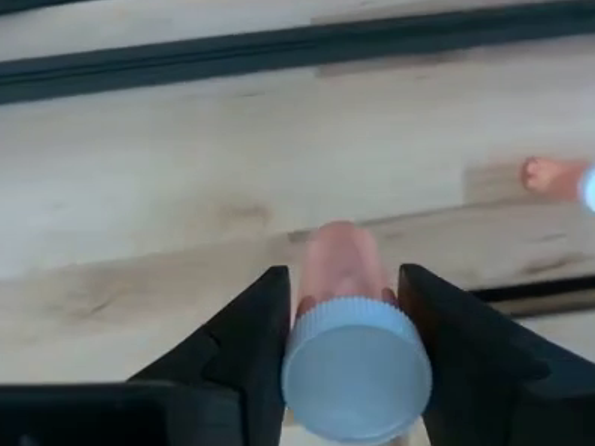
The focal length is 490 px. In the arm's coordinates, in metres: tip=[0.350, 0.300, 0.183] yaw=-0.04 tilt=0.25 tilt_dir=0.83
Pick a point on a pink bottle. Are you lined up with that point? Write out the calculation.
Pink bottle: pixel (342, 274)
Going straight down, the gripper lands at: (343, 288)
Gap right in the picture ≈ -0.002 m
Gap up in the picture ≈ 0.006 m
Picture right, in the arm's axes = (cos(yaw), sin(yaw)) = (cos(-0.04), sin(-0.04)) = (0.999, -0.040)
Picture up, in the arm's axes = (-sin(yaw), cos(yaw)) = (0.040, 0.999)
Move = gap right · picture right + gap up · picture up = -0.002 · (0.999, -0.040) + 0.006 · (0.040, 0.999) = (-0.002, 0.006) m
Target = tip + move = (0.350, 0.300) + (-0.002, 0.006) = (0.348, 0.306) m
Length of the move = √((-0.002)² + 0.006²) = 0.006 m
Lined up (within 0.02 m)? 0.006 < 0.02, so yes
